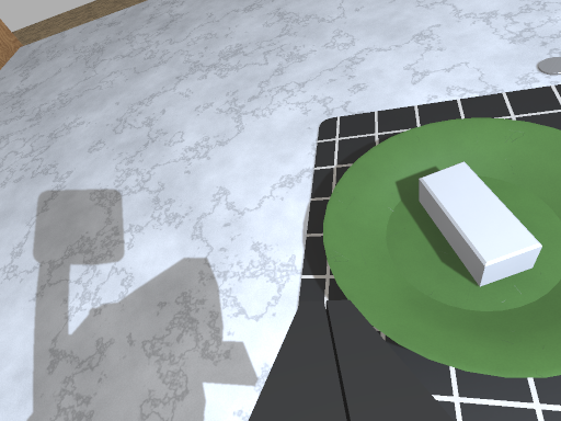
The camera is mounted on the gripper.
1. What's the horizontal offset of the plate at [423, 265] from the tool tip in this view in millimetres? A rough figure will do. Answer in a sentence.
The lateral shift required before the jaws line up with the plate is 75 mm to the right.
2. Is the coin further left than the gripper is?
no
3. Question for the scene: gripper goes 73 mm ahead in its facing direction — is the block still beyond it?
yes
